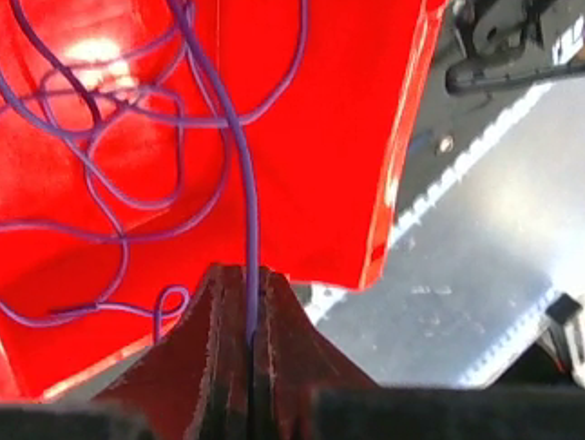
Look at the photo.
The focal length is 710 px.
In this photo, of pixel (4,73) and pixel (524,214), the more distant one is pixel (524,214).
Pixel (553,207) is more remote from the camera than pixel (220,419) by 0.481 meters.
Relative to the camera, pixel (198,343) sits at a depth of 0.098 meters.
